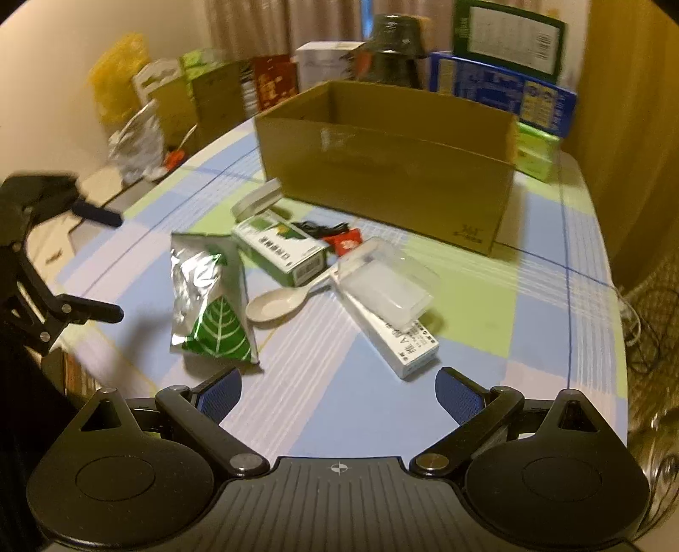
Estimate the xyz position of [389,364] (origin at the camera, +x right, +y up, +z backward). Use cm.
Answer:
(4.8, -6.6, -29.1)

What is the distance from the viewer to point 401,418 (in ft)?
0.847

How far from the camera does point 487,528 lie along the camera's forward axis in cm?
3.9

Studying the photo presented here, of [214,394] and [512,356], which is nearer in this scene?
[214,394]

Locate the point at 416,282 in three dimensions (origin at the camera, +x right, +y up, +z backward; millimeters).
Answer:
(78, 12, -311)

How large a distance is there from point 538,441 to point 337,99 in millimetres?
595

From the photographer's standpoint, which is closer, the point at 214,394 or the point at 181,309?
the point at 214,394

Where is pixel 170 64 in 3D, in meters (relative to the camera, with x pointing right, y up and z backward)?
(-0.855, 1.175, -1.136)

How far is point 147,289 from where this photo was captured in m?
0.365

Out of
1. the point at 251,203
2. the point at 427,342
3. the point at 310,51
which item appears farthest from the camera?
the point at 310,51

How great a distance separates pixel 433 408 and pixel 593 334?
23.0cm

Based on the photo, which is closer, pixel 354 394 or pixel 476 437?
pixel 476 437

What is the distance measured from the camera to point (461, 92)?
0.470 metres

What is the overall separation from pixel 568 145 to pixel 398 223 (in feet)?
1.893

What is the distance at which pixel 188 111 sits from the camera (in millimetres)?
1048

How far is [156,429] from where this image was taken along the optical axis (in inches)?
3.23

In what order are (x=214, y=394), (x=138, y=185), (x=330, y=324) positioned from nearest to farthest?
(x=214, y=394), (x=330, y=324), (x=138, y=185)

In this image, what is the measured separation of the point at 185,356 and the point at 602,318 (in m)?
0.496

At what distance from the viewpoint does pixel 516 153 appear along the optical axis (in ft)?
0.962

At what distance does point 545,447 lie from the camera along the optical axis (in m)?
0.057

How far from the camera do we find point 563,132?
39.8cm

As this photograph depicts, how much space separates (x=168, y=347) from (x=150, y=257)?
6.70 inches

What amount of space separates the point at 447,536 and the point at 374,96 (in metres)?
0.581
